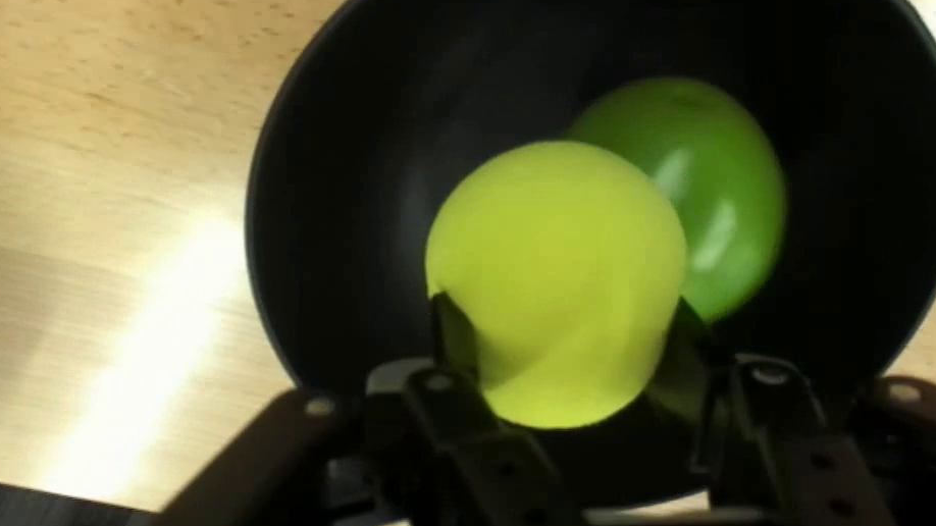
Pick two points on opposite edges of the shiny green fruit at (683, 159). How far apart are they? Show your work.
Actual size ≈ 6.1 cm
Endpoints: (629, 85), (769, 275)
Size in pixels = √((769 − 629)² + (275 − 85)²) = 236 px
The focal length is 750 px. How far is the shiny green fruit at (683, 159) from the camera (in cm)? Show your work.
Depth = focal length × actual size ÷ size in pixels = 750 × 6.1 ÷ 236 = 19.4 cm
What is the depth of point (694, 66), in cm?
21.0
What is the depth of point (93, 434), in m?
0.30
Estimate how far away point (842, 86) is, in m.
0.19
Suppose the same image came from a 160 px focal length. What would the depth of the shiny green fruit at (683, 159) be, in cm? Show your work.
Depth = focal length × actual size ÷ size in pixels = 160 × 6.1 ÷ 236 = 4.1 cm
